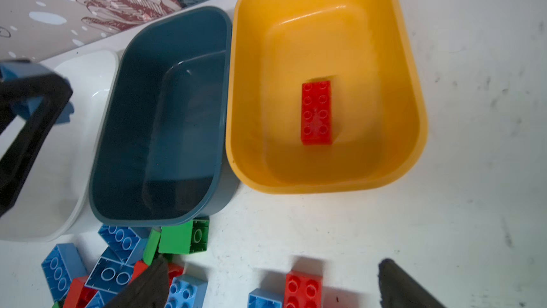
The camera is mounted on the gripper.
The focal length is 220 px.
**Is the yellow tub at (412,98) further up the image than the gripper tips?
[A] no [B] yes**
B

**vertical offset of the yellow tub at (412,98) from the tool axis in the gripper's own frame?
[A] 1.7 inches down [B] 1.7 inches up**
B

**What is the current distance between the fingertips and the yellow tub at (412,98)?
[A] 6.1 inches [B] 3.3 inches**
A

